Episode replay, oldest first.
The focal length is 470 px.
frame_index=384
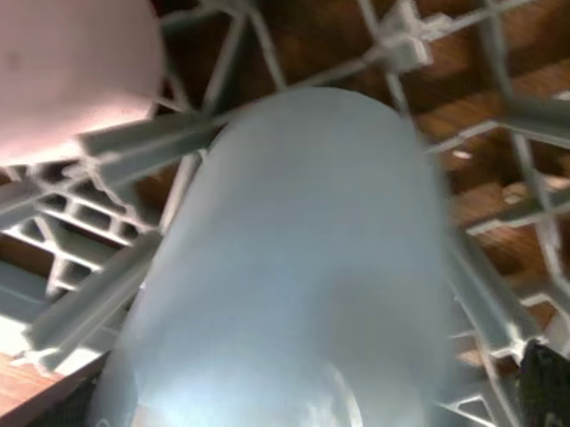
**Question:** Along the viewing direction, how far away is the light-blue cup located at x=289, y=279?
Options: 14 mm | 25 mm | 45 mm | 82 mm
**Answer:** 82 mm

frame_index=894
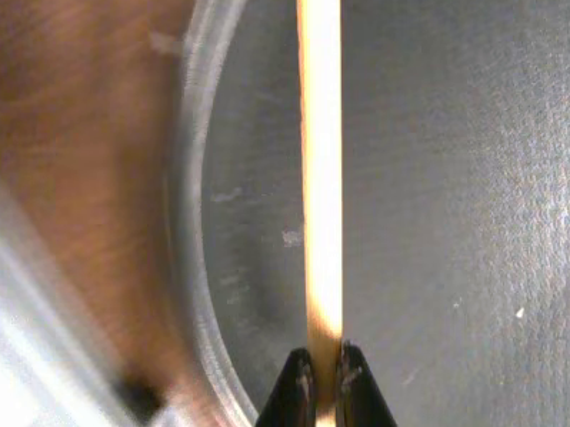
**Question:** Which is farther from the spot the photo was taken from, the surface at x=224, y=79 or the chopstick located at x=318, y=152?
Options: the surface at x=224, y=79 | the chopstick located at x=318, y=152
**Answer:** the surface at x=224, y=79

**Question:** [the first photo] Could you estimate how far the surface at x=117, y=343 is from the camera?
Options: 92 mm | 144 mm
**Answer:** 92 mm

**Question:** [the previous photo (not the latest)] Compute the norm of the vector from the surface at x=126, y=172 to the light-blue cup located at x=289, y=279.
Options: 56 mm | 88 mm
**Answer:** 56 mm

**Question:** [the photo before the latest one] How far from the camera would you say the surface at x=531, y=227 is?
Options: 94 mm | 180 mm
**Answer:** 180 mm

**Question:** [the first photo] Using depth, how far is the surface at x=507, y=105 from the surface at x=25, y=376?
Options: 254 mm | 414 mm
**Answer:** 254 mm

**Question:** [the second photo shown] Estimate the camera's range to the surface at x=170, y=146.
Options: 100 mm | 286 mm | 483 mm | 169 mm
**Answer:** 169 mm

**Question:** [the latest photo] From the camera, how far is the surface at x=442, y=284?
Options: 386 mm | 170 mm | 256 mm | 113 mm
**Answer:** 170 mm

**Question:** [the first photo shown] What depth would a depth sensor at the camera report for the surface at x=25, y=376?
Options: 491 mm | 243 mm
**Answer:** 243 mm

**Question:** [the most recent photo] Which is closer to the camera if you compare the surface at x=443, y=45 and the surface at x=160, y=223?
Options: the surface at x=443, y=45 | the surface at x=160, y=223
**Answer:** the surface at x=443, y=45

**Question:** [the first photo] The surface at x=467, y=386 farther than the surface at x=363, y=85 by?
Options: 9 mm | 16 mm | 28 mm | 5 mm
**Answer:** 28 mm

